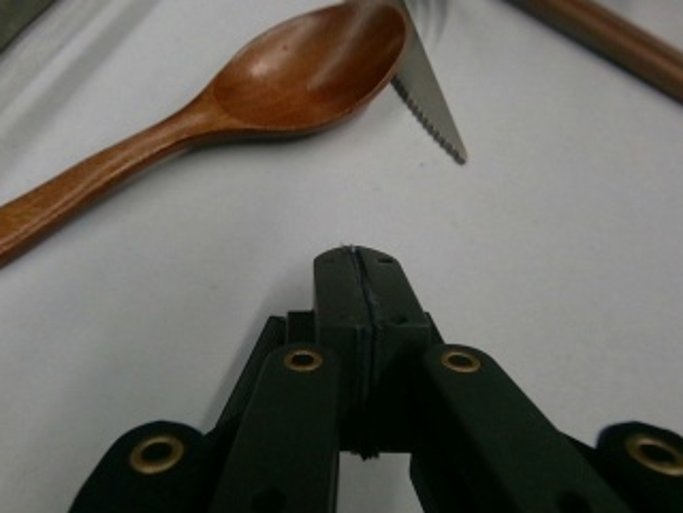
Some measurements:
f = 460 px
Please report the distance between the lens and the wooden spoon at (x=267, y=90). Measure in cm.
13.0 cm.
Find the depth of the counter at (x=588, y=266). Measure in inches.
The counter at (x=588, y=266) sits about 5.2 in away.
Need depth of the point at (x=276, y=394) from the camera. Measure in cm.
The camera is 6.2 cm from the point at (x=276, y=394).
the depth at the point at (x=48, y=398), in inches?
That's 3.9 in.
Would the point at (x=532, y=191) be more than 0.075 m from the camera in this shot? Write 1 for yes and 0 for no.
1
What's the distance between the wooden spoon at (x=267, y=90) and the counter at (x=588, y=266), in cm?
10.2 cm
